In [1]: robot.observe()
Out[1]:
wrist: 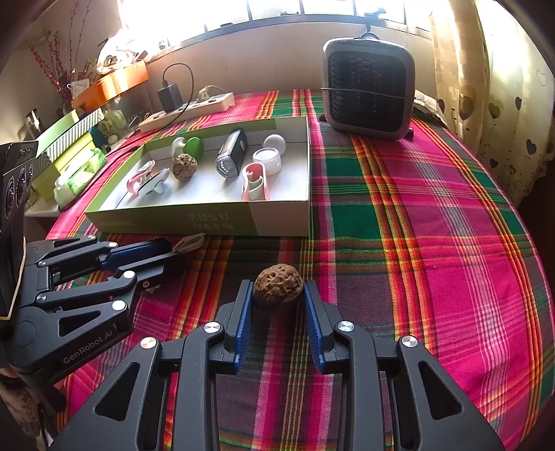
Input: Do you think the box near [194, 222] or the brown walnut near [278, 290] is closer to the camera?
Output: brown walnut
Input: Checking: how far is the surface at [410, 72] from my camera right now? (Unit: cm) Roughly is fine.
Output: 15
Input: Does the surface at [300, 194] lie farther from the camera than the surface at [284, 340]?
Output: Yes
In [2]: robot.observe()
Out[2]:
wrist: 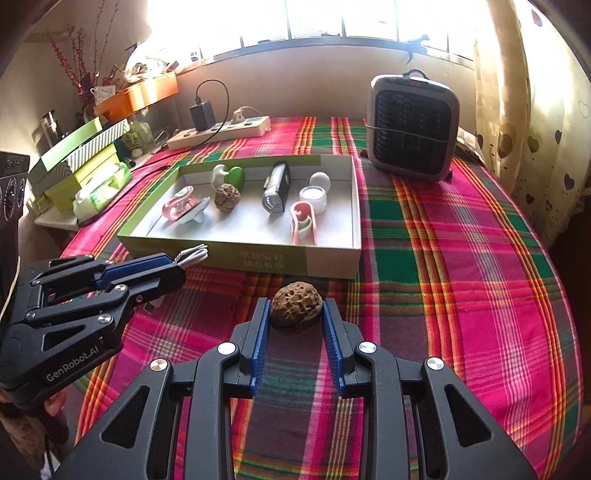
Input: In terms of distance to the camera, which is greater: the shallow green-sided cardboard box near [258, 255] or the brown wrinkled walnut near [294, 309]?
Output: shallow green-sided cardboard box
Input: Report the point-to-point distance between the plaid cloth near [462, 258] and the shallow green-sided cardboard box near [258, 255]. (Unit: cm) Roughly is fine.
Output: 18
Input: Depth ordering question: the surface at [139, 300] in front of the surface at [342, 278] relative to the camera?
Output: Yes
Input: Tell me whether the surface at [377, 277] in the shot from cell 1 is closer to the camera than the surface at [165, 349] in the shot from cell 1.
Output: No
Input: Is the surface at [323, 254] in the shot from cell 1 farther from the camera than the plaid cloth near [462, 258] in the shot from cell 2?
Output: No
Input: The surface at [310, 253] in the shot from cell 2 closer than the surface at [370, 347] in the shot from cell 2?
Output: No
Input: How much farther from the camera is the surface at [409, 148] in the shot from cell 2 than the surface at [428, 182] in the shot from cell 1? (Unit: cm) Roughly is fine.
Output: 6
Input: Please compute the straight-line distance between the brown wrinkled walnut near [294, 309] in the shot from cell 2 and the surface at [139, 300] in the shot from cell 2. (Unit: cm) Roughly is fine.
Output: 9
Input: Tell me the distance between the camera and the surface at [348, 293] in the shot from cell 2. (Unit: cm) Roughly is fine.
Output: 16
